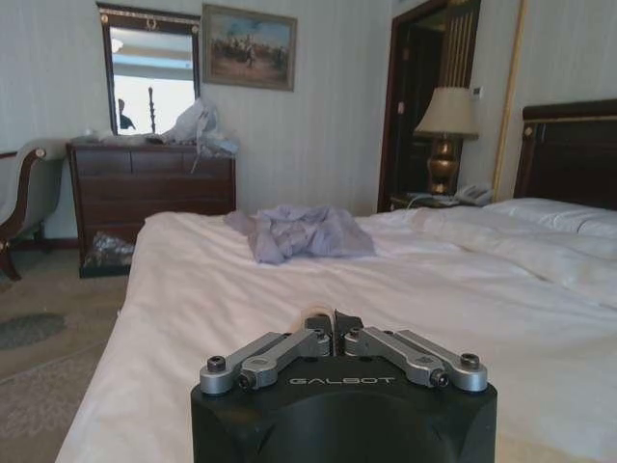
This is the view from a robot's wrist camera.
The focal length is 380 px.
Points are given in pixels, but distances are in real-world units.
How far would I have to move to get from the point at 279,163 to the point at 552,159 in a straight line?
Answer: about 2.23 metres
hey which is further back, the point at 217,141 or the point at 487,308
Answer: the point at 217,141
how far is the point at 169,344 from the point at 404,194 in real life
Answer: about 2.35 metres
how far away is the point at 528,67 from the point at 487,308
Answer: about 2.07 metres
